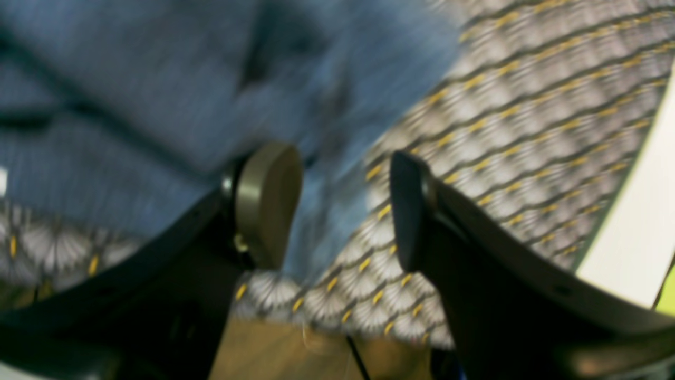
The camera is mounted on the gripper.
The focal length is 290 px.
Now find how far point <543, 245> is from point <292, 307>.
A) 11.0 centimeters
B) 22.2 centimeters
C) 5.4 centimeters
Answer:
B) 22.2 centimeters
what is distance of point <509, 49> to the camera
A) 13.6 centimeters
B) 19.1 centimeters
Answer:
B) 19.1 centimeters
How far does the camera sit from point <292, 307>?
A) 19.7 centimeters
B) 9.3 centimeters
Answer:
A) 19.7 centimeters
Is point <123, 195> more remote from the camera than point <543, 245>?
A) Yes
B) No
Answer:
B) No
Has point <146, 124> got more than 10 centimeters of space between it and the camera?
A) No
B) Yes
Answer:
B) Yes
